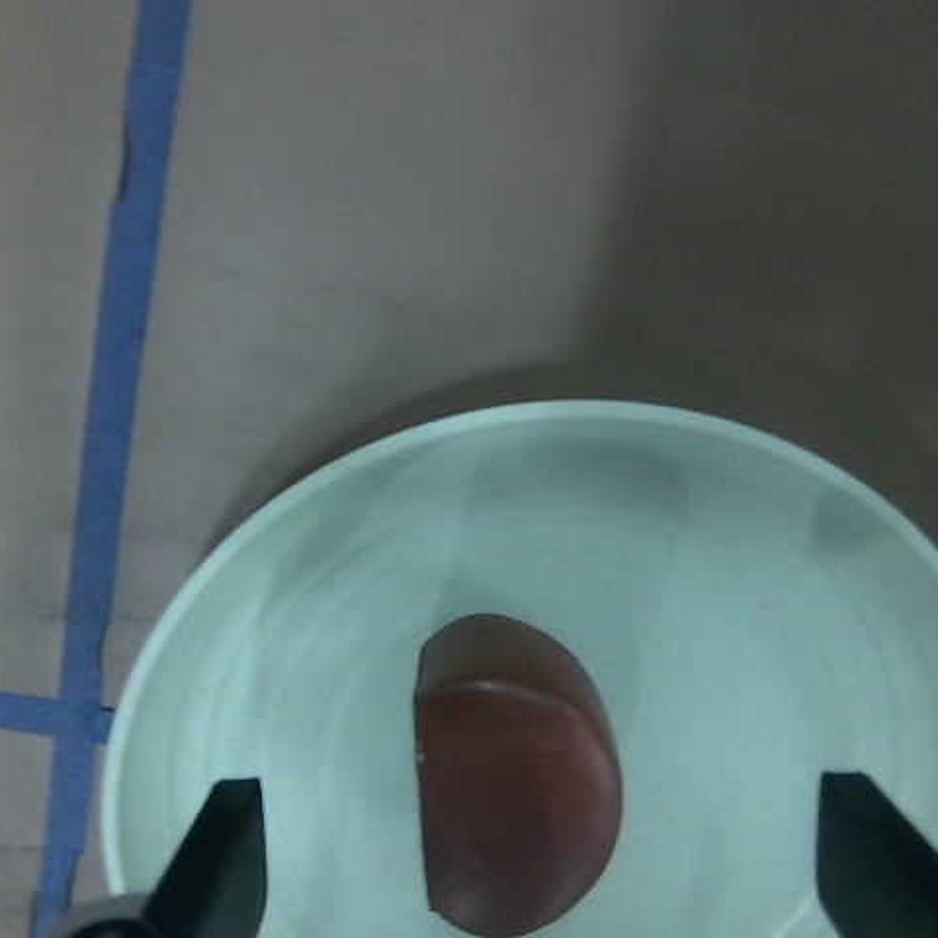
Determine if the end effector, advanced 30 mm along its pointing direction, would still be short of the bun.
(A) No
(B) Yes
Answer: (A) No
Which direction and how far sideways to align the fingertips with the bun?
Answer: 2 mm to the left.
